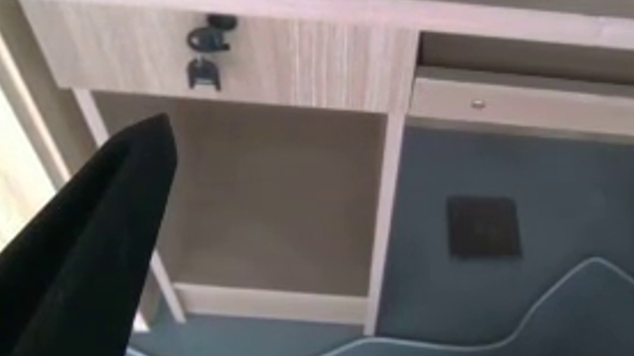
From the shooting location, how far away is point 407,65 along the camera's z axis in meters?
0.583

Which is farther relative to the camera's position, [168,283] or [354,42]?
[168,283]

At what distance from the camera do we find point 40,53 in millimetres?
663

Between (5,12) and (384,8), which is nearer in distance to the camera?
(384,8)

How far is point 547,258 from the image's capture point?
3.879 ft

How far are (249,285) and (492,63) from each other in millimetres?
573

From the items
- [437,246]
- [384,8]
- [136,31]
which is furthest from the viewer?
[437,246]

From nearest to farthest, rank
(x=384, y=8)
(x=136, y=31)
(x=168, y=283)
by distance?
(x=384, y=8) → (x=136, y=31) → (x=168, y=283)

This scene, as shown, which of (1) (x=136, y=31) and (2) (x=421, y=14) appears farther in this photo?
(1) (x=136, y=31)

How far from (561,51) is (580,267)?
0.680 meters

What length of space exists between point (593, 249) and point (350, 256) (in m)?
0.416

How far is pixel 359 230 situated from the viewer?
1.104m

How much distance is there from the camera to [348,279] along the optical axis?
1064 millimetres

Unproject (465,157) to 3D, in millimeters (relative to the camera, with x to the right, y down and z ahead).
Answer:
(258, -36, 1289)

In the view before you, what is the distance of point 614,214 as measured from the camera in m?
1.222

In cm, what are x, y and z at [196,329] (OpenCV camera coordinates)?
(-17.7, 22.6, 114.6)

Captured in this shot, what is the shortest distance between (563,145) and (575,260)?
0.229m

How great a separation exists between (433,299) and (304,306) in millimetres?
206

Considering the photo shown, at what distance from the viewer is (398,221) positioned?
1.230m

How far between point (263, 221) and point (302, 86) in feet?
1.690

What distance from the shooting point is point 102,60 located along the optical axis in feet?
2.012

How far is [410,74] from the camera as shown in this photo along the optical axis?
1.939 feet

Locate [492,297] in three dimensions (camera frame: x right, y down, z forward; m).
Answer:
(0.274, 0.186, 1.153)
